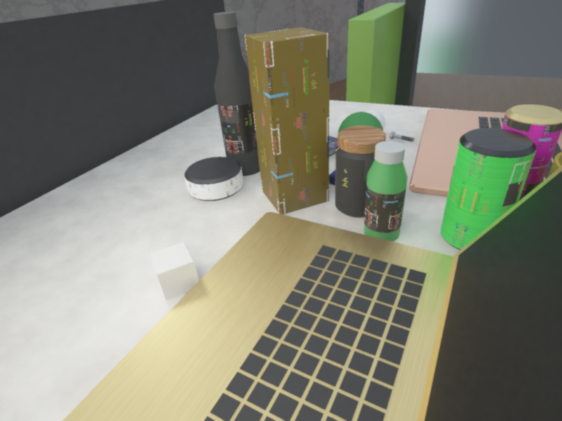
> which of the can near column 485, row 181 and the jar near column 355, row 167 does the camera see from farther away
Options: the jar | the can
the jar
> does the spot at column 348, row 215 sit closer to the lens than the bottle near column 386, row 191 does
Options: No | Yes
No
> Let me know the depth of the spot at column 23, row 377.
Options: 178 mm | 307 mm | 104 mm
307 mm
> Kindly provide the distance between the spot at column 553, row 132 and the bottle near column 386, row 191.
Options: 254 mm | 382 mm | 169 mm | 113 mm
169 mm
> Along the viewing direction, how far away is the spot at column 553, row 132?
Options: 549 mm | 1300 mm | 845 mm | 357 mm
357 mm
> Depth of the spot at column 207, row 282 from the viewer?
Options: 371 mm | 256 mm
371 mm
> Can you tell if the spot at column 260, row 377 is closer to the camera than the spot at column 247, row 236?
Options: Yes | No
Yes
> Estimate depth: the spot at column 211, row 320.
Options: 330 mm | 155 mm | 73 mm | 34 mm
330 mm
